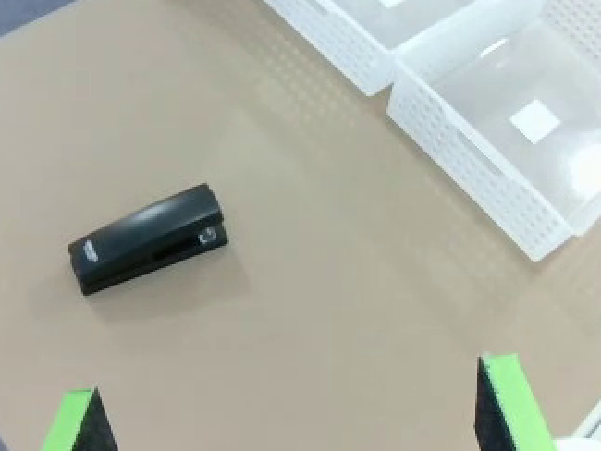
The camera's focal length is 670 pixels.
Tell me the actual length of the stapler. No need to be exact. Answer in a sentence. Tip to tip, the stapler measures about 114 millimeters.
